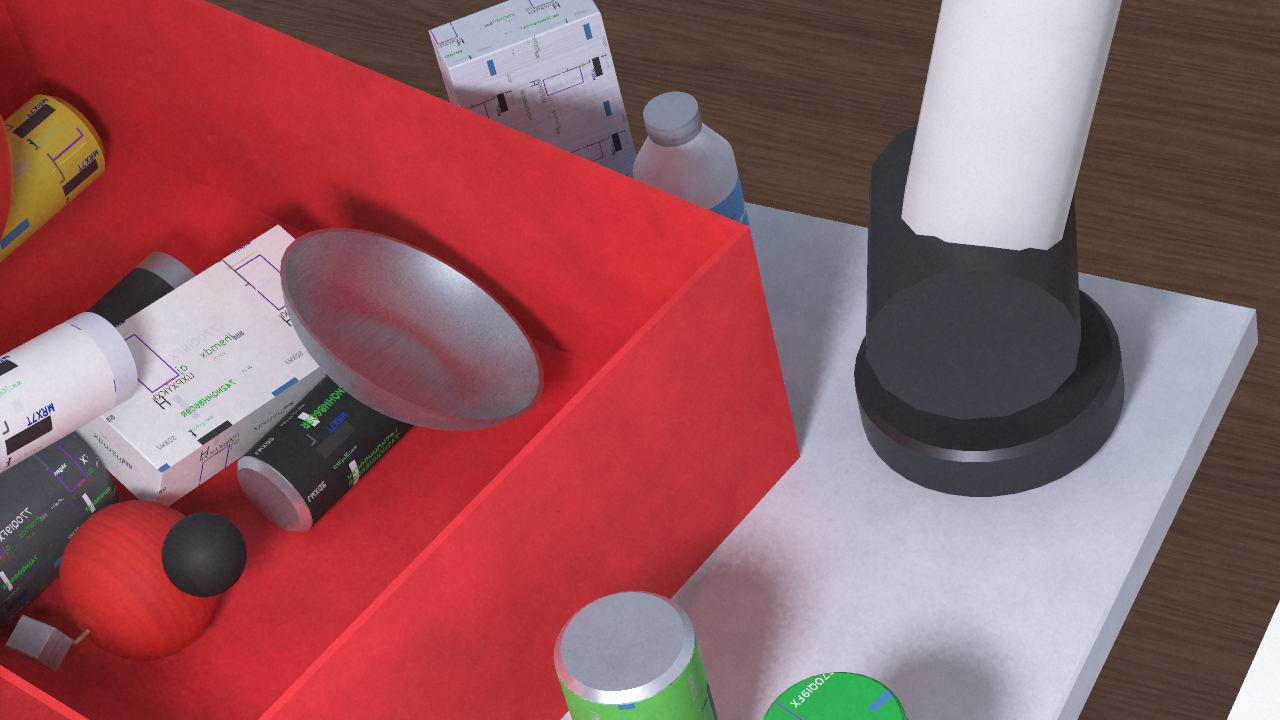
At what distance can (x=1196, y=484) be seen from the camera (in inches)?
107.80

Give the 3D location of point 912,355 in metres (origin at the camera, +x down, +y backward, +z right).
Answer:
(-0.002, -1.539, 0.136)

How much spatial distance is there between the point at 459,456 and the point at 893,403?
0.245 m

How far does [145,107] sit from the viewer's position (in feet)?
6.116

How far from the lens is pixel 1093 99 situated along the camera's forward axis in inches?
57.64

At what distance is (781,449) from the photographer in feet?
5.328

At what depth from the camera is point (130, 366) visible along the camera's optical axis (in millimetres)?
1607

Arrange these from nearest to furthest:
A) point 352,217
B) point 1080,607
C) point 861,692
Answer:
point 861,692, point 1080,607, point 352,217

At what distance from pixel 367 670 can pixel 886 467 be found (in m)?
0.347

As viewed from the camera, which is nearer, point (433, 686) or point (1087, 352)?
point (433, 686)

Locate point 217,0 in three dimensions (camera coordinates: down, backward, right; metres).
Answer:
(-0.407, -3.499, -0.478)

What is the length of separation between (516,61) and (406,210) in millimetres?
120

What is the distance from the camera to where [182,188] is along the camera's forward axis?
1.886 metres

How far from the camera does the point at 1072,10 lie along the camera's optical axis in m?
1.398

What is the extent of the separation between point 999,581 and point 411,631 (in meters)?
0.318

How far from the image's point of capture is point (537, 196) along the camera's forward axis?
5.344ft

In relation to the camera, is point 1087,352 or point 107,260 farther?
point 107,260
